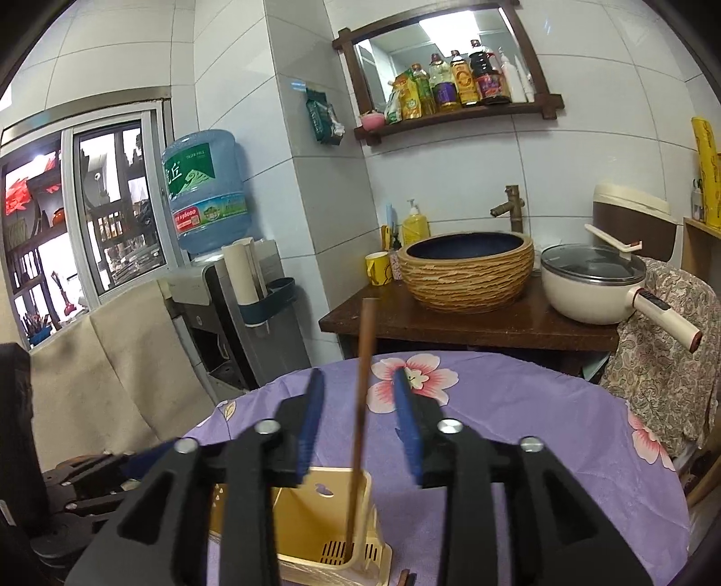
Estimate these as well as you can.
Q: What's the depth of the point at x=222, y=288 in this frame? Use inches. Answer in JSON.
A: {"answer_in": 27.8}
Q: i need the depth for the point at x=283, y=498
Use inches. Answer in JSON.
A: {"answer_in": 6.6}
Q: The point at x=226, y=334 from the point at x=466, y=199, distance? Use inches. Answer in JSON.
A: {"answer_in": 35.4}
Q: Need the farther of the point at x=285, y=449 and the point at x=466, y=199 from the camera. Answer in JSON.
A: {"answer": "point at x=466, y=199"}
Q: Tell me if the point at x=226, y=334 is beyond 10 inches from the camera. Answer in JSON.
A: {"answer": true}
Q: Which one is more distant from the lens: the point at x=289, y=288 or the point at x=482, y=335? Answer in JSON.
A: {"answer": "point at x=289, y=288"}
